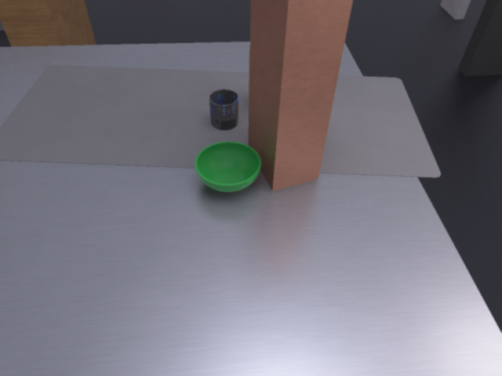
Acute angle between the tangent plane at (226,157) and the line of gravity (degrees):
42 degrees
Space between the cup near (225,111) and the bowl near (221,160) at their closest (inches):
2.7 inches
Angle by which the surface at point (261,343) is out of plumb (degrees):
90 degrees
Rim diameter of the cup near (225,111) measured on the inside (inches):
1.7 inches
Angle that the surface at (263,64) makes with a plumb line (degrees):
0 degrees
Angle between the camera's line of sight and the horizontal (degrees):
46 degrees
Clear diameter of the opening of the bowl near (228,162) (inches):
3.2 inches
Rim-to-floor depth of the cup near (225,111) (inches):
1.5 inches
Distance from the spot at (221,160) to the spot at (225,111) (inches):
3.4 inches
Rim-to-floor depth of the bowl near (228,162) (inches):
1.2 inches
